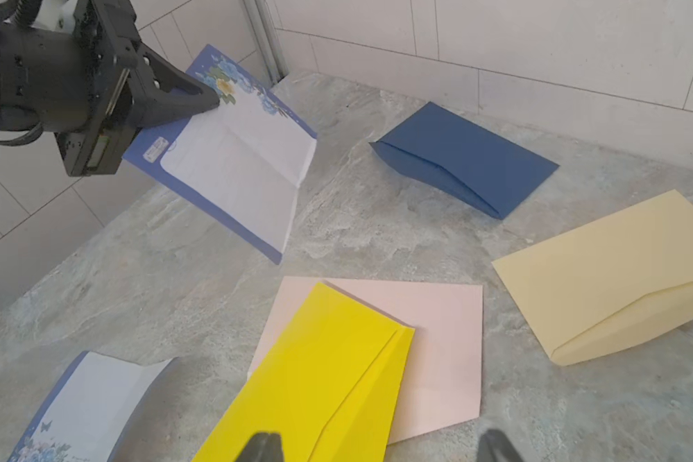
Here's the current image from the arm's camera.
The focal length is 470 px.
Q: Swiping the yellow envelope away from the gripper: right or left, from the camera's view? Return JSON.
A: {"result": "left"}
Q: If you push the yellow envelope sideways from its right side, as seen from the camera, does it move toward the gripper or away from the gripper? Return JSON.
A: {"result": "away from the gripper"}
